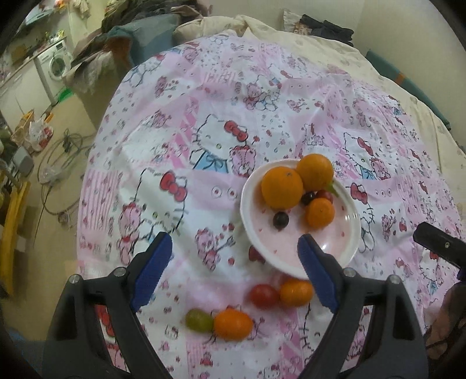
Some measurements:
Trimming the image from the bottom edge upward, which of the green fruit near column 199, row 321 or the orange near column 282, row 190 stays visible longer?
A: the orange B: the green fruit
A: the orange
If you spun the picture half a turn, which of the tomato near column 264, row 296 or the orange near column 282, row 190 would sit lower in the frame?
A: the orange B: the tomato
A: the orange
If the orange near column 282, row 190 were used as a stand-in for the size of the green fruit near column 199, row 321, would that underestimate or overestimate the size of the green fruit near column 199, row 321?
A: overestimate B: underestimate
A: overestimate
If the photo were cut vertically halfway between the green fruit near column 199, row 321 and the orange near column 282, row 190, would the orange near column 282, row 190 be on the right or left piece?
A: left B: right
B: right
Starting above the green fruit near column 199, row 321, does the gripper need to move right in the image to reach the orange near column 282, row 190?
A: no B: yes
B: yes
